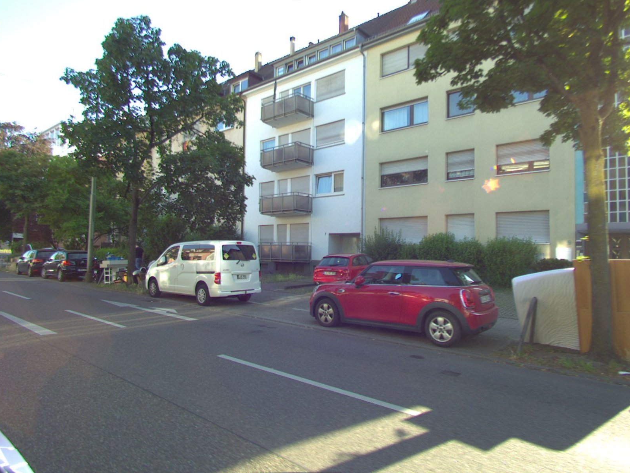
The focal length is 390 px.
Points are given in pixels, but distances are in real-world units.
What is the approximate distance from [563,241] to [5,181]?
29712 millimetres

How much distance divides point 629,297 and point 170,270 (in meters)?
10.9

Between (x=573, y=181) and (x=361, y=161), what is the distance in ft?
31.0

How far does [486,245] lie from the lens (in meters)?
16.4

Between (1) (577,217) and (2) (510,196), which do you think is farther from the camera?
(2) (510,196)

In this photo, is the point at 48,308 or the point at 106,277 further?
the point at 106,277

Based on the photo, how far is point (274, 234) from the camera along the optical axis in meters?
24.6

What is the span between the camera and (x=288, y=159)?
880 inches

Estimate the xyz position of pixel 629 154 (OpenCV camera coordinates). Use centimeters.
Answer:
(1090, -277, 1410)

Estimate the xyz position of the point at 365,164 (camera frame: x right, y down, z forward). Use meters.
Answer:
(2.61, -3.61, 20.49)

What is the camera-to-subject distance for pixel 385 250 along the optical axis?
60.5 ft

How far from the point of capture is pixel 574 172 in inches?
586

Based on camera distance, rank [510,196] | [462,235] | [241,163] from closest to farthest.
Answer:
1. [241,163]
2. [510,196]
3. [462,235]

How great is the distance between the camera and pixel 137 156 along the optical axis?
1438 cm

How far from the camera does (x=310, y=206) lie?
2278 cm

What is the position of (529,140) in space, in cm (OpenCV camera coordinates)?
(853, -371, 1597)

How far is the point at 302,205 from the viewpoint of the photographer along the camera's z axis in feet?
73.1

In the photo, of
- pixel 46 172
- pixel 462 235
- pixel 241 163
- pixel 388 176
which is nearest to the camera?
pixel 241 163

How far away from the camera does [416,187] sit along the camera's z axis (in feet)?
61.3

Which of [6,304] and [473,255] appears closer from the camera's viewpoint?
[6,304]

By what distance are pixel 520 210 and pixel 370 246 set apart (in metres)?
6.36

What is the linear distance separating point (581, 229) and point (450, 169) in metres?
5.51

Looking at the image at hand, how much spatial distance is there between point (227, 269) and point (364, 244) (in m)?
10.1
